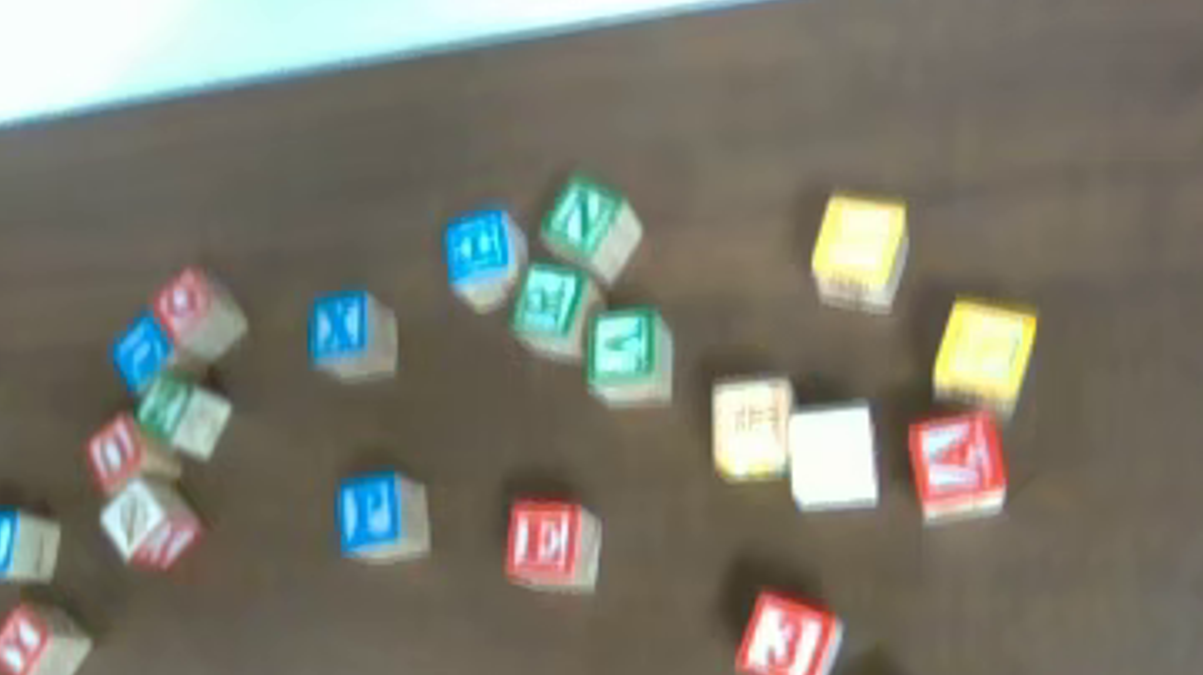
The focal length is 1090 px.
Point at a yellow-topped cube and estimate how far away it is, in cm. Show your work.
Location: (980, 362)
Edges: (971, 402), (997, 305)
Size in pixels = √((997 - 971)² + (402 - 305)²) = 100 px
True size ≈ 3.8 cm
Depth = focal length × true size / size in pixels = 1090 × 3.8 / 100 = 41.4 cm
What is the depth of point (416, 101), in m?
0.563
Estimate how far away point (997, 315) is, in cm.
40.6
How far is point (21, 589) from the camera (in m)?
0.587
